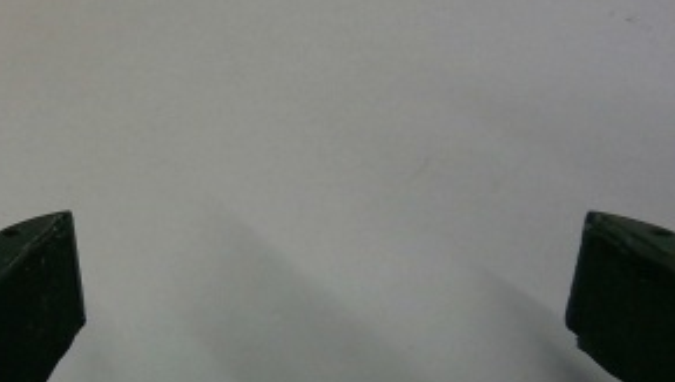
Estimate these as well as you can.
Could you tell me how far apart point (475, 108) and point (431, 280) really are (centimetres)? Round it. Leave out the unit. 6
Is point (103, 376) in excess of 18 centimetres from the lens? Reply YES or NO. NO
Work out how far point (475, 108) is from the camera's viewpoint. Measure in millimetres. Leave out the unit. 154
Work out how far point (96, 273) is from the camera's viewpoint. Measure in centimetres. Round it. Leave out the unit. 13
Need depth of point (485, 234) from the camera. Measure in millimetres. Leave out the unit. 131
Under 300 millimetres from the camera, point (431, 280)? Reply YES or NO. YES
